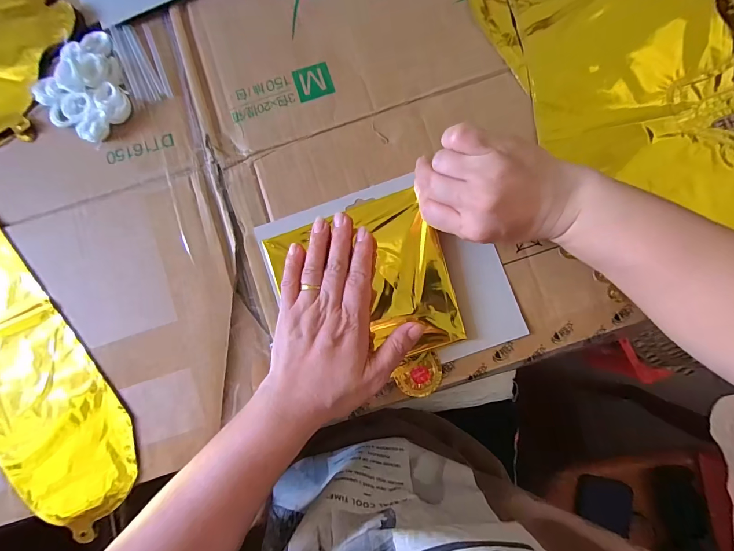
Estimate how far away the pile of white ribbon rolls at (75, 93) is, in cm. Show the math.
Opposite edges: (64, 44), (123, 123)
True size ≈ 8.9 cm
Apparent size = √((123 − 64)² + (123 − 44)²) = 99 px
Focal length ≈ 350 px
Depth = focal length × true size / apparent size = 350 × 8.9 / 99 = 31.5 cm
